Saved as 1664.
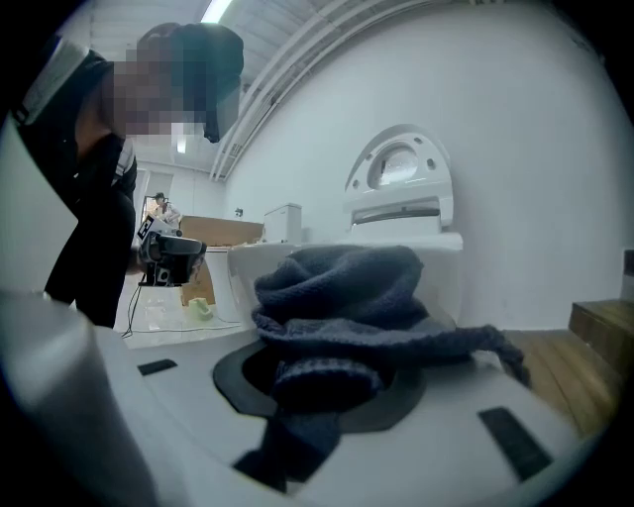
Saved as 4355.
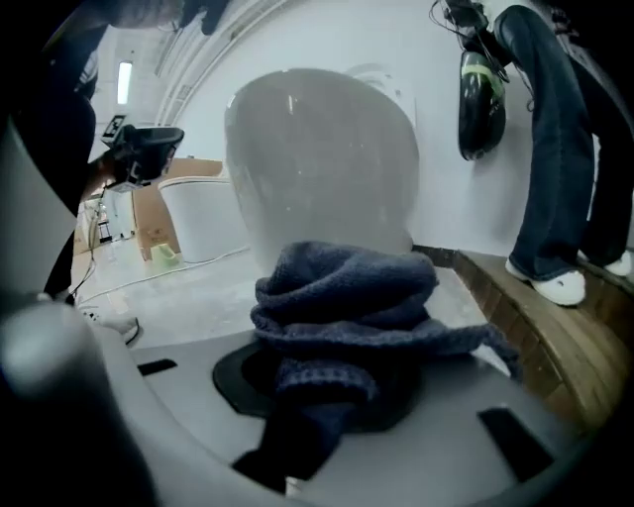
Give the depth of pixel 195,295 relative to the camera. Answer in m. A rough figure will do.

roughly 0.4 metres

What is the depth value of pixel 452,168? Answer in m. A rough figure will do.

roughly 0.5 metres

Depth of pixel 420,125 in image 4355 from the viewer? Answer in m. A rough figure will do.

roughly 0.5 metres

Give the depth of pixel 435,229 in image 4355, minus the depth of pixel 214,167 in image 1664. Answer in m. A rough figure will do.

-2.3 metres

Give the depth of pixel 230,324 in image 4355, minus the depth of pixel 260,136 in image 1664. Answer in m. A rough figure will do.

-1.7 metres

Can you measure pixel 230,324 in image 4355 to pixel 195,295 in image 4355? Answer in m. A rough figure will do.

roughly 0.2 metres

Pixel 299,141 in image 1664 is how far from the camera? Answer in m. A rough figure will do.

roughly 1.2 metres

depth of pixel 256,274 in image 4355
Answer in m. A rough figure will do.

roughly 0.6 metres

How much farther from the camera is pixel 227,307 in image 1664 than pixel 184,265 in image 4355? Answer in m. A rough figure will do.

0.1 metres

